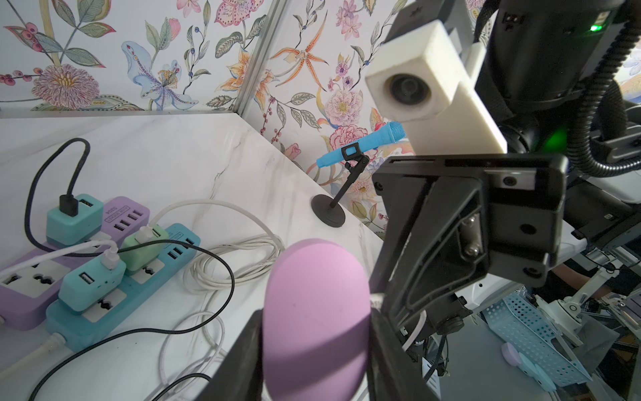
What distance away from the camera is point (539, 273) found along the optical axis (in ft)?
0.395

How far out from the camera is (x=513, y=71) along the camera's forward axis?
0.137 metres

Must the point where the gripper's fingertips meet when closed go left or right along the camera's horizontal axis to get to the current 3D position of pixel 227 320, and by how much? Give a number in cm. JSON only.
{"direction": "left", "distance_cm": 12.6}

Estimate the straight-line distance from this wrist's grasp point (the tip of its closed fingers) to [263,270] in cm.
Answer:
33.0

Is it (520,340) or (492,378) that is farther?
(520,340)

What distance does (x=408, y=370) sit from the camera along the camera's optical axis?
0.063 m

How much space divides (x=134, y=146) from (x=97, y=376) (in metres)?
0.368

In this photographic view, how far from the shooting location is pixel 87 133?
0.402 meters

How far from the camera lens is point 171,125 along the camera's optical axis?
1.800 ft

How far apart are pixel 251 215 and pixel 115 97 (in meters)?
0.391

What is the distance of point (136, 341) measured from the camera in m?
0.249

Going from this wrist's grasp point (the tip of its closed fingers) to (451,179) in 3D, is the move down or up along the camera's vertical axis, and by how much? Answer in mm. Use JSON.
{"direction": "up", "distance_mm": 59}

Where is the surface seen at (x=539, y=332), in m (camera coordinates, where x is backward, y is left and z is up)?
(-0.740, -0.733, -0.424)

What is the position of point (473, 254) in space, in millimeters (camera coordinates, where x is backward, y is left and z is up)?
(-128, -89, -31)

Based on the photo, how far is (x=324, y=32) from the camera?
680mm

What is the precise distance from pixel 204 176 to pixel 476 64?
50.1 cm

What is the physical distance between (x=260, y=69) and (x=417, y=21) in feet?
2.644

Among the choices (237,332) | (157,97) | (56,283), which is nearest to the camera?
(56,283)

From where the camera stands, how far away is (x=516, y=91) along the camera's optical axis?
0.140 m

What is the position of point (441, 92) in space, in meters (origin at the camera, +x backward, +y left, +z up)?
(-0.090, -0.050, 0.039)

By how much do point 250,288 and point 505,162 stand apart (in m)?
0.362

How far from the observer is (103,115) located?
0.470m

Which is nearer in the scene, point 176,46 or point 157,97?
point 176,46

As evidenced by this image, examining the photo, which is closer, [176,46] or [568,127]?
[568,127]

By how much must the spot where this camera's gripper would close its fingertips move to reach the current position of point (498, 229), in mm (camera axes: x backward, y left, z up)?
(-32, -102, 32)

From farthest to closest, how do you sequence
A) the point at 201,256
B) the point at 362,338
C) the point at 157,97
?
1. the point at 157,97
2. the point at 201,256
3. the point at 362,338

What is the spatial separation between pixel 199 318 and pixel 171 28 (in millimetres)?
565
